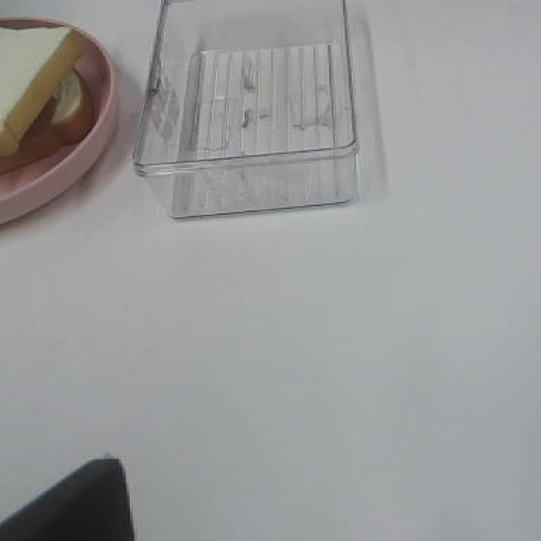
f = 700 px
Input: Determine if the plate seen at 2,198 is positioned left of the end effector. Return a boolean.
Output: True
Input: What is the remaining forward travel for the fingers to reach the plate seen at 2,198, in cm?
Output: 33.1 cm.
